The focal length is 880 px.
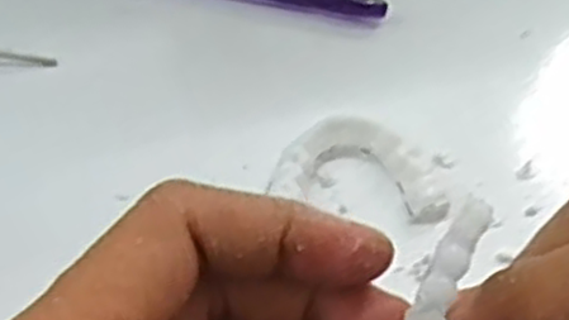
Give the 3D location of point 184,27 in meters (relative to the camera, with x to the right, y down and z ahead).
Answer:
(-0.040, -0.053, 0.350)

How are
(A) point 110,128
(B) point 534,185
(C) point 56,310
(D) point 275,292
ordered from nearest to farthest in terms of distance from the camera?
1. (C) point 56,310
2. (D) point 275,292
3. (B) point 534,185
4. (A) point 110,128

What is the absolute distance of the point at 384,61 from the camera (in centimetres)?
35.3

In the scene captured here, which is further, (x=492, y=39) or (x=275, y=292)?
(x=492, y=39)

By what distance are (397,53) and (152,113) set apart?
0.330 ft

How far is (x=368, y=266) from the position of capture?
0.635 ft

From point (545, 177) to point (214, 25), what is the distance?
0.138 meters

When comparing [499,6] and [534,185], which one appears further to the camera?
[499,6]

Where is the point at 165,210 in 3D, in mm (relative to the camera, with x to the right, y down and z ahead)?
(-25, 11, 182)

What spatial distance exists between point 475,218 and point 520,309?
0.028 metres

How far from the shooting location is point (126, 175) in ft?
1.143

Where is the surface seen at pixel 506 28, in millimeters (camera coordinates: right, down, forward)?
(89, -53, 363)

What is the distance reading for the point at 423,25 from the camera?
0.359 meters

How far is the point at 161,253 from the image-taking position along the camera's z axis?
178 mm

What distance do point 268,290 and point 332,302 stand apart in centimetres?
1.5

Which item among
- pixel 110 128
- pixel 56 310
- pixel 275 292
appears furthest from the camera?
pixel 110 128

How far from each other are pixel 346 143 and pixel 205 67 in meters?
0.076

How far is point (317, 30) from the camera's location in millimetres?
352

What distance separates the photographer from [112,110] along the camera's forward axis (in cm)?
34.7

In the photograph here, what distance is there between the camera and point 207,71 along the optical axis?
35.3 cm

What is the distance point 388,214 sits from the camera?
30.1 cm

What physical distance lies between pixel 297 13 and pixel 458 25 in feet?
0.217
